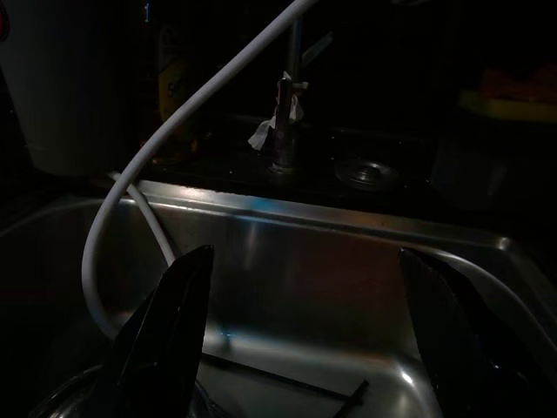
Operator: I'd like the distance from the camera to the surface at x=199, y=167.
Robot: 46.5 centimetres from the camera.
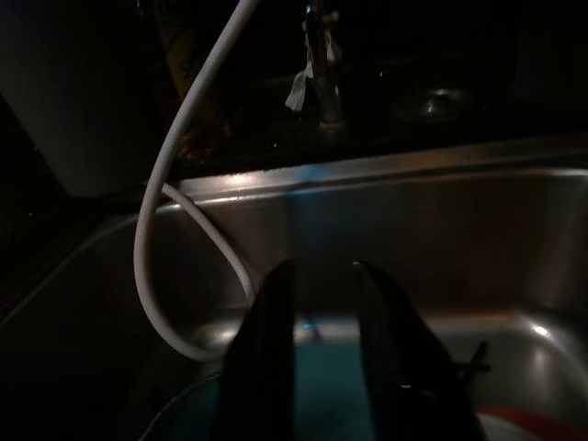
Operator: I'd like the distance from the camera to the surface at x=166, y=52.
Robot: 36.5 centimetres from the camera.
